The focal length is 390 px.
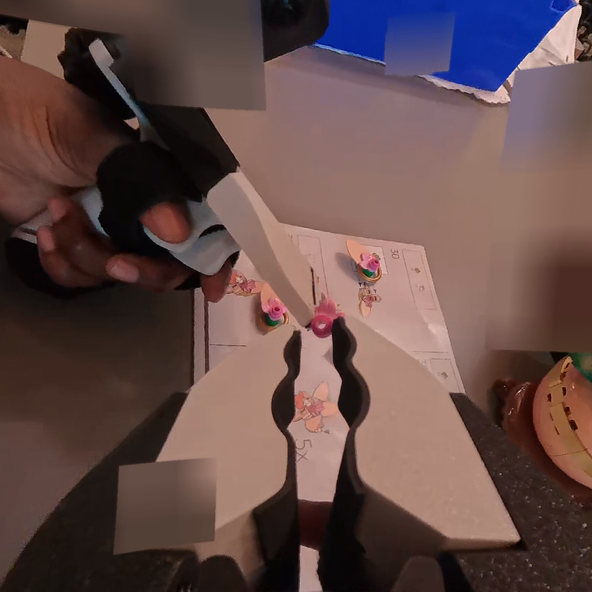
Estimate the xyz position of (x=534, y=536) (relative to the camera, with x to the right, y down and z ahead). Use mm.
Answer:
(39, 39, 55)

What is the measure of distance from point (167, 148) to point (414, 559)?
0.15m

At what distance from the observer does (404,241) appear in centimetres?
32.1

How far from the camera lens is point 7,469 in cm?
16.6

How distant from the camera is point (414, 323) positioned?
274 mm

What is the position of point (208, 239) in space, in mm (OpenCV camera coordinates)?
(-35, -21, 171)

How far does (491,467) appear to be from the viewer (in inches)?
2.68

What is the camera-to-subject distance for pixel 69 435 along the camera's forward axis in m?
0.18

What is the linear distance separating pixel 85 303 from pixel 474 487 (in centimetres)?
21.4

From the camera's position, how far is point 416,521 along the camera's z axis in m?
0.06

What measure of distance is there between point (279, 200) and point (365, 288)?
92 millimetres

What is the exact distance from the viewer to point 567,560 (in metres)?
0.05

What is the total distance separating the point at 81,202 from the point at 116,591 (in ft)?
0.57

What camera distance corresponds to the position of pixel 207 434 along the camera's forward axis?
80 mm

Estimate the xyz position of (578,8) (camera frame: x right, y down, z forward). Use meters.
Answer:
(0.466, -0.458, 0.688)

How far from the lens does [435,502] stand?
0.204ft
